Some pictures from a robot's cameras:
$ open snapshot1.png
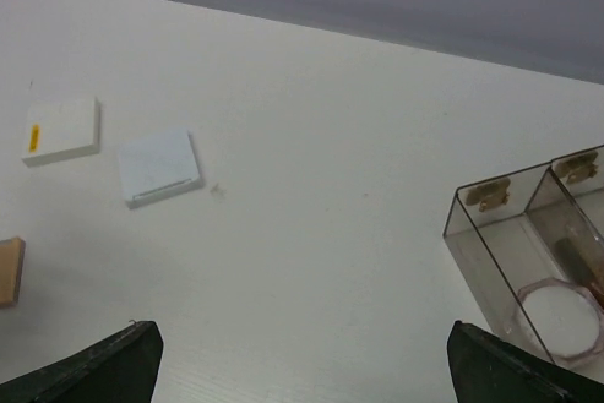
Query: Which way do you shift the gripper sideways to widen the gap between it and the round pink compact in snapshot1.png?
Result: left
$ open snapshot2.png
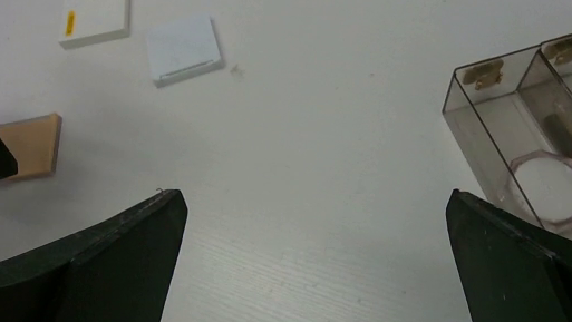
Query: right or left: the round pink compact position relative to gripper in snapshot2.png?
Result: right
